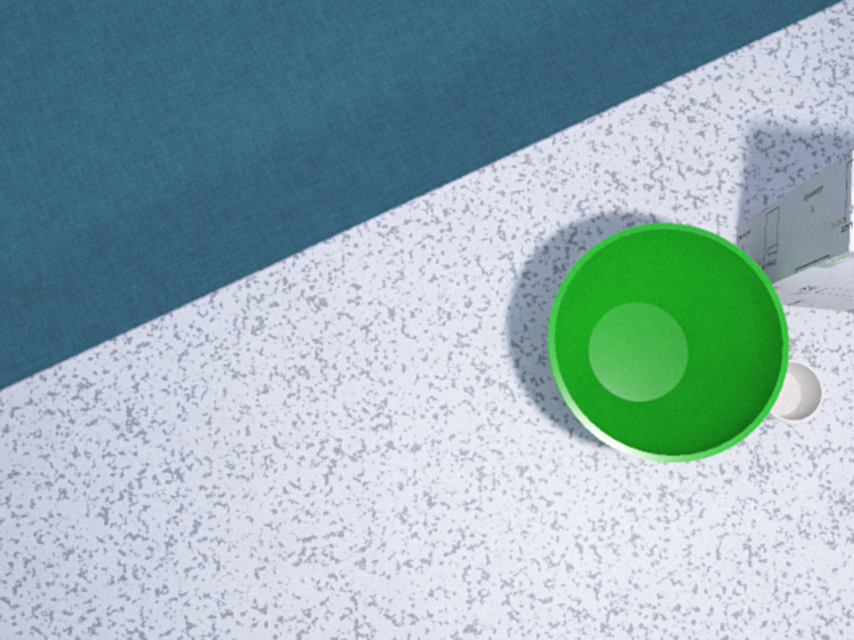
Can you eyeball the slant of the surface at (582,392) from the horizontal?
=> About 58°.
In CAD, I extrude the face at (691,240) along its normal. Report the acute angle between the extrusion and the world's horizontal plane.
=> About 9°.
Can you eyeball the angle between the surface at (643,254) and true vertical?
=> About 24°.
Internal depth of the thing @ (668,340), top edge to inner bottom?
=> About 80 mm.
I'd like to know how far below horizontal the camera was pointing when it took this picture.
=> About 82°.
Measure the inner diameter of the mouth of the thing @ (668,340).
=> About 151 mm.
